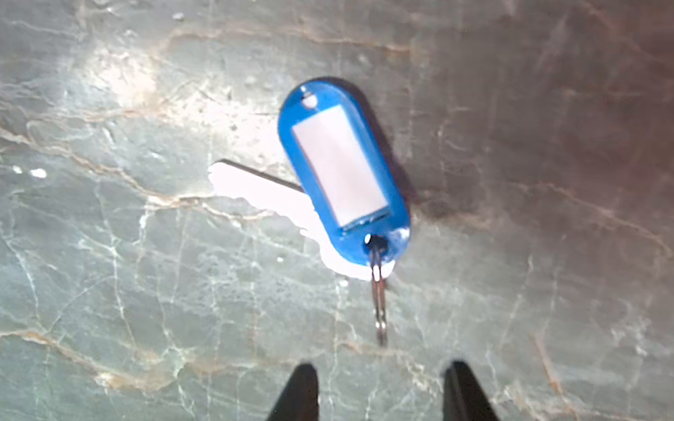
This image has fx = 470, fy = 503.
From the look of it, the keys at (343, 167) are 12.0 centimetres from the camera.
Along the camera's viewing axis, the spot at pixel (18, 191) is 14.0 centimetres out.
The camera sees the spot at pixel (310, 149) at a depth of 11.9 centimetres.
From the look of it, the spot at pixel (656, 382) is 13.9 centimetres from the camera.
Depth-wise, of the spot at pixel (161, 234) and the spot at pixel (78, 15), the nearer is the spot at pixel (78, 15).
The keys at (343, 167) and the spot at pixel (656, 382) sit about 10.9 centimetres from each other.
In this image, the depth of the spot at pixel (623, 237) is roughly 12.0 centimetres.
